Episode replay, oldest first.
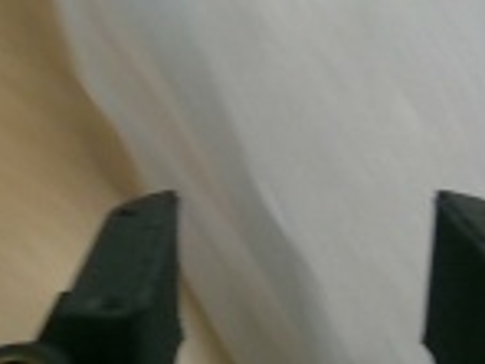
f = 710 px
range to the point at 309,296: 15 centimetres
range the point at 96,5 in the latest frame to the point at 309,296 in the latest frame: 9 centimetres
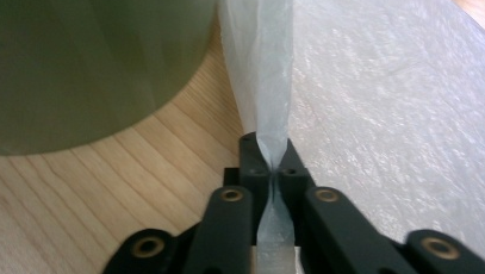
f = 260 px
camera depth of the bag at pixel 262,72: 9 centimetres
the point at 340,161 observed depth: 10 centimetres
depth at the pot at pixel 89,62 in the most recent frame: 8 centimetres
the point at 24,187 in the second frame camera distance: 10 centimetres
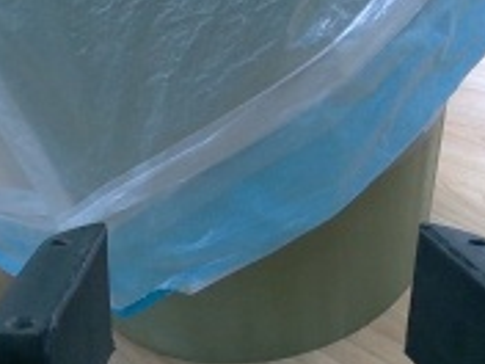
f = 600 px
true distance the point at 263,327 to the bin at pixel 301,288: 2 centimetres
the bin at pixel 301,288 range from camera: 21 centimetres
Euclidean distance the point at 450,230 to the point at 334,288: 12 centimetres
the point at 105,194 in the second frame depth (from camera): 10 centimetres
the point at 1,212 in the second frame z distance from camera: 9 centimetres
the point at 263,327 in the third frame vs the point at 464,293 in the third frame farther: the point at 263,327 in the third frame
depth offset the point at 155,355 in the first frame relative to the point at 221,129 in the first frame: -9 centimetres
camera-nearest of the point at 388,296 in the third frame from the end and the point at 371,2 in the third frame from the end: the point at 388,296 in the third frame from the end
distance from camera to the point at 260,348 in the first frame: 14 centimetres
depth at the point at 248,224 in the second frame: 6 centimetres
